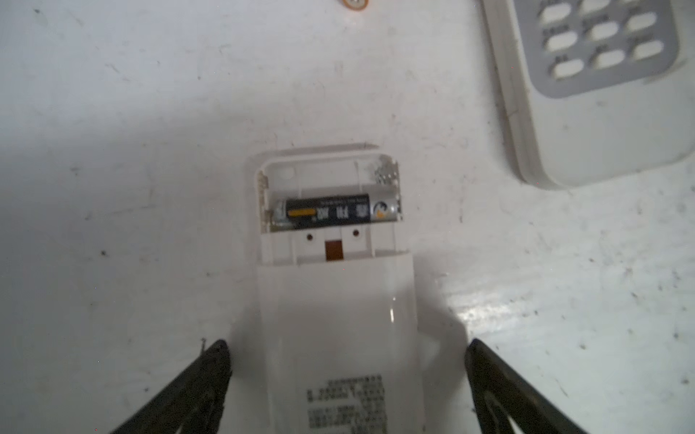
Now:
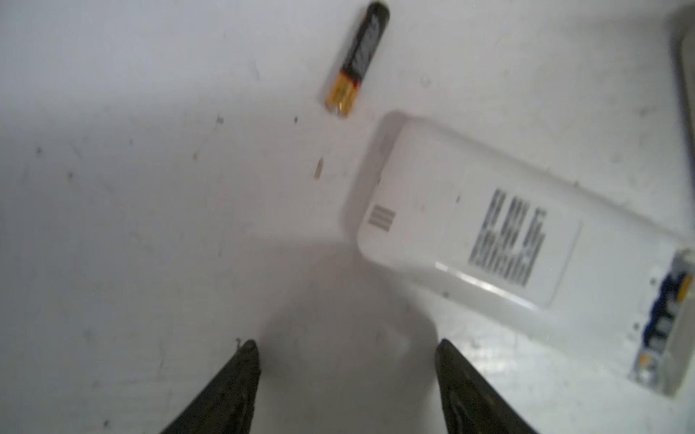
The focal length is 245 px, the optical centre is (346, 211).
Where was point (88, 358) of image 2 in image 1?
[67, 201]
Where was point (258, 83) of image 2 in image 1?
out of view
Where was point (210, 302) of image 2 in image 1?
[186, 132]
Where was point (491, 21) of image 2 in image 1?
out of view
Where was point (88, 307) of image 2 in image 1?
[59, 148]
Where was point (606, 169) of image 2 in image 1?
out of view
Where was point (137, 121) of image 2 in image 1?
out of view
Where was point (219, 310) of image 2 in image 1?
[197, 139]
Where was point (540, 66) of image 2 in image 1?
out of view
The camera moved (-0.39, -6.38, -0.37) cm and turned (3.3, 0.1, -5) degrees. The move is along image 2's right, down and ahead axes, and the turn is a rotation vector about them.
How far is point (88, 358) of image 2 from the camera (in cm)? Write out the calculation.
Match in image 1: (67, 201)
Lens distortion: small, but non-square pixels can throw off triangulation
Depth by eye ~ 10.0 cm
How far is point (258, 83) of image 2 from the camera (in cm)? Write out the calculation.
Match in image 1: out of view, so can't triangulate
Depth by eye ~ 10.2 cm
